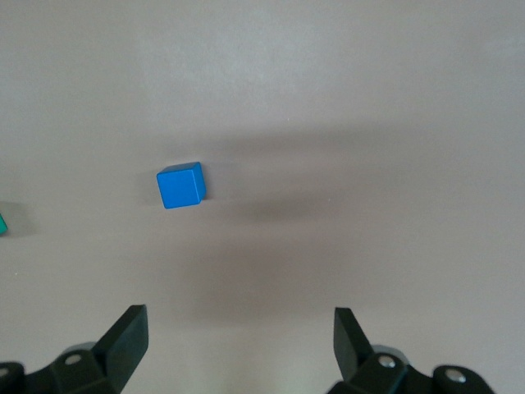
The gripper should point straight at the blue block near (x=181, y=180). How far must it move in each in-plane direction?
A. right 95 mm and down 53 mm
B. right 95 mm and up 53 mm
C. left 95 mm and up 53 mm
D. left 95 mm and down 53 mm
-> C. left 95 mm and up 53 mm
Project the fingertip-to-blue block near (x=181, y=180) vector onto the approach axis: how long is it?
A. 121 mm
B. 56 mm
C. 260 mm
-> C. 260 mm
